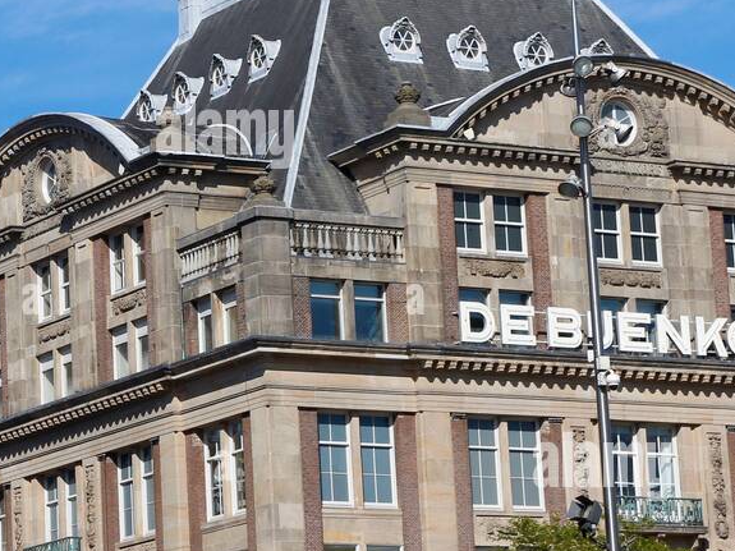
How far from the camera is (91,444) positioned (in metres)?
75.6

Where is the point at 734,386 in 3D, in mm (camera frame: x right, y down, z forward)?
(10240, 3100, 76088)

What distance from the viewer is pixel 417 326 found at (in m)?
71.5

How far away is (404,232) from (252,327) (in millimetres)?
5210

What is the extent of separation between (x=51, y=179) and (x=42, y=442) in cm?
770

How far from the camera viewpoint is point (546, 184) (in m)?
74.3

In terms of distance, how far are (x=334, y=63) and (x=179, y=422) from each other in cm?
1195

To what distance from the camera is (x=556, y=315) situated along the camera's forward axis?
7331 cm

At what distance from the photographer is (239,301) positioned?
7066 centimetres

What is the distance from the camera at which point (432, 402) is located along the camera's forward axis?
71134 millimetres

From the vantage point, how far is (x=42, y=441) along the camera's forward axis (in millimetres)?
77730

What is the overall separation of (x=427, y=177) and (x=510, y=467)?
26.4ft

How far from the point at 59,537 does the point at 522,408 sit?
1416cm

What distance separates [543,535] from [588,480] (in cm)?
861

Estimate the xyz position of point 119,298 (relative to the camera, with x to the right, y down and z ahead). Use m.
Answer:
(-6.93, 0.65, 75.10)

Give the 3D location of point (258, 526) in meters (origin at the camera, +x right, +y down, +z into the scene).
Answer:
(-2.75, 6.34, 68.30)

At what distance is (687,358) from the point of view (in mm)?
74859

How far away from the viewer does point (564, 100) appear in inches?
2942
